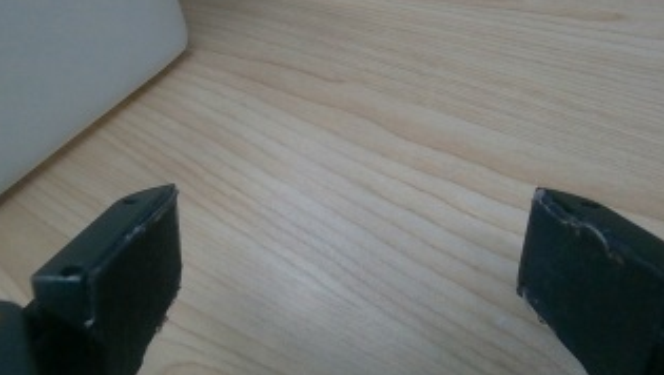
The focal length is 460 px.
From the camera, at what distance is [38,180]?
17.8 centimetres

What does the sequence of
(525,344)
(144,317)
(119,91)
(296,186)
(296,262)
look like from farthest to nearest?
(119,91), (296,186), (296,262), (525,344), (144,317)

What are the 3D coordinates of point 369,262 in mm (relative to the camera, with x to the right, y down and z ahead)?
(11, 23, 140)

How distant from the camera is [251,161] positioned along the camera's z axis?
17.3cm

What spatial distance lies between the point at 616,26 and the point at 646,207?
0.103 m

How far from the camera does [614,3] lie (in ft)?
0.717

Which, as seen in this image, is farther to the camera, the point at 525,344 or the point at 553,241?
the point at 525,344

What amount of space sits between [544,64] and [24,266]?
0.697 feet

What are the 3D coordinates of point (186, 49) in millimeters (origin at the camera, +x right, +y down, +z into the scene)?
(-74, -70, 230)

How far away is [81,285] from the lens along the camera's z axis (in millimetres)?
61

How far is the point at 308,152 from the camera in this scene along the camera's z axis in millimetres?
173

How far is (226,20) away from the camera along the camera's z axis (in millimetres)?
246

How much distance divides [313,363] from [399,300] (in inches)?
1.18

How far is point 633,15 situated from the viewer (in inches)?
8.28

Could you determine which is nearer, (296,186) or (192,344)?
(192,344)

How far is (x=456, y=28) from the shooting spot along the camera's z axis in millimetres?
218

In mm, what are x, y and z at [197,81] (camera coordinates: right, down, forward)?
(-63, -50, 212)

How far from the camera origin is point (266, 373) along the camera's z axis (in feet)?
0.394

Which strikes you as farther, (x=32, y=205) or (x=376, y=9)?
(x=376, y=9)

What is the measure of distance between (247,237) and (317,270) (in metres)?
0.027

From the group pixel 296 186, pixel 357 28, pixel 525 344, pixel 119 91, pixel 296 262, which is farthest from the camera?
pixel 357 28

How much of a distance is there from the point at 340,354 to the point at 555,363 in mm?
54

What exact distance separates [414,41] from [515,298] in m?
0.131
